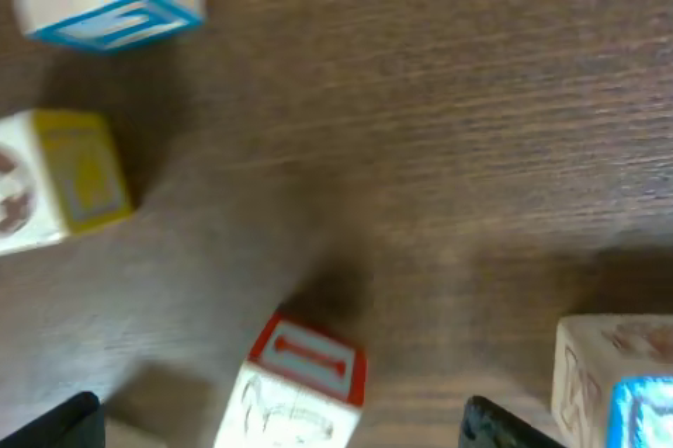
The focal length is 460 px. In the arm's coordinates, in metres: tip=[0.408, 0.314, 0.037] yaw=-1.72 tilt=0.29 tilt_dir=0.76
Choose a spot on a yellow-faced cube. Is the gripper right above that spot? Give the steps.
Yellow-faced cube: pixel (24, 184)
Where the gripper would land: (288, 395)
Error right in the image ≈ -0.063 m
Error up in the image ≈ 0.046 m
Image right, in the arm's axes = (cos(yaw), sin(yaw)) = (cos(-1.72), sin(-1.72)) = (-0.149, -0.989)
Image up, in the arm's axes = (-sin(yaw), cos(yaw)) = (0.989, -0.149)
Move = error right × image right + error up × image up = -0.063 × (-0.149, -0.989) + 0.046 × (0.989, -0.149) = (0.055, 0.055) m
New position = tip + move = (0.408, 0.314) + (0.055, 0.055) = (0.463, 0.369) m
Distance to move = √(0.055² + 0.055²) = 0.078 m
Lined up (within 0.02 m)? 0.078 ≥ 0.02, so no
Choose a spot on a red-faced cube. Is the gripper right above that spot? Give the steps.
Red-faced cube: pixel (311, 357)
Where the gripper would land: (288, 395)
Error right in the image ≈ 0.003 m
Error up in the image ≈ 0.003 m
Image right, in the arm's axes = (cos(yaw), sin(yaw)) = (cos(-1.72), sin(-1.72)) = (-0.149, -0.989)
Image up, in the arm's axes = (-sin(yaw), cos(yaw)) = (0.989, -0.149)
Move = error right × image right + error up × image up = 0.003 × (-0.149, -0.989) + 0.003 × (0.989, -0.149) = (0.003, -0.003) m
New position = tip + move = (0.408, 0.314) + (0.003, -0.003) = (0.411, 0.311) m
Distance to move = √(0.003² + (-0.003)²) = 0.004 m
Lined up (within 0.02 m)? 0.004 < 0.02, so yes
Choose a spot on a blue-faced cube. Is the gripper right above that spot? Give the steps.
Blue-faced cube: pixel (656, 423)
Where the gripper would land: (288, 395)
Error right in the image ≈ 0.071 m
Error up in the image ≈ 0.005 m, after correcting for the viewing angle (in raw pixels, the point is below the landing spot)
Image right, in the arm's axes = (cos(yaw), sin(yaw)) = (cos(-1.72), sin(-1.72)) = (-0.149, -0.989)
Image up, in the arm's axes = (-sin(yaw), cos(yaw)) = (0.989, -0.149)
Move = error right × image right + error up × image up = 0.071 × (-0.149, -0.989) + 0.005 × (0.989, -0.149) = (-0.006, -0.071) m
New position = tip + move = (0.408, 0.314) + (-0.006, -0.071) = (0.402, 0.243) m
Distance to move = √((-0.006)² + (-0.071)²) = 0.071 m
Lined up (within 0.02 m)? 0.071 ≥ 0.02, so no
